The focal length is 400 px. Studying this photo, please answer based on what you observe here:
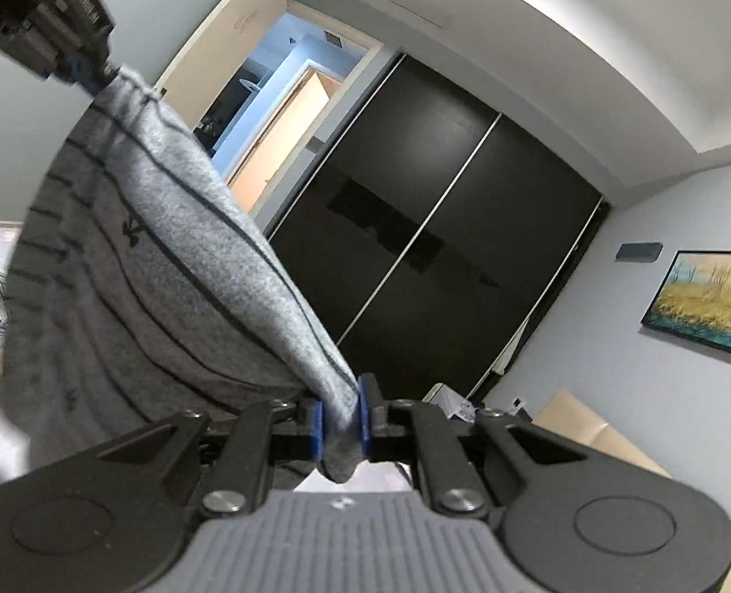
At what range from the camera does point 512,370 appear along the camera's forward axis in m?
2.478

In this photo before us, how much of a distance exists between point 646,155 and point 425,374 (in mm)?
1966

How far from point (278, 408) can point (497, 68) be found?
2695mm

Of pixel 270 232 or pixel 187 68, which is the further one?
pixel 270 232

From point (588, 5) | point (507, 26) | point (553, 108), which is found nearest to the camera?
point (588, 5)

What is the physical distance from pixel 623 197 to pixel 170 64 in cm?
291.5

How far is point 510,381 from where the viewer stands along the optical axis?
7.842ft

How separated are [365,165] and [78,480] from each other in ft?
8.462

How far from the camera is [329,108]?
2.411m

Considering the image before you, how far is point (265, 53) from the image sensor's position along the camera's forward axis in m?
3.600

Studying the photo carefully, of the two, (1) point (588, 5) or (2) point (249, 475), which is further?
(1) point (588, 5)

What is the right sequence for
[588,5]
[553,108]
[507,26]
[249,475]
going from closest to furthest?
[249,475]
[588,5]
[507,26]
[553,108]

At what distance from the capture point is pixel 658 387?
1.165 meters

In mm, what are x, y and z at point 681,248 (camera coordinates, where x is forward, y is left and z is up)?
(1440, -1467, 212)

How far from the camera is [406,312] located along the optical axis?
2.524 meters

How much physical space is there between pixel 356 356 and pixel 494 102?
191.4cm

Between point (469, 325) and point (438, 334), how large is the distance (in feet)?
0.676

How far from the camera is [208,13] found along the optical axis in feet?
5.944

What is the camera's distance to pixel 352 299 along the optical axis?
8.347ft

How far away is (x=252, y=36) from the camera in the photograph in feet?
7.312

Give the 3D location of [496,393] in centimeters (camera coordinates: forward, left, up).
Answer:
(244.7, -84.4, -62.3)

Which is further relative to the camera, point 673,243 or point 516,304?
point 516,304

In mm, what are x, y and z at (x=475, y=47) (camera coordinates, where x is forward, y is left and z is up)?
(2109, -709, 1542)
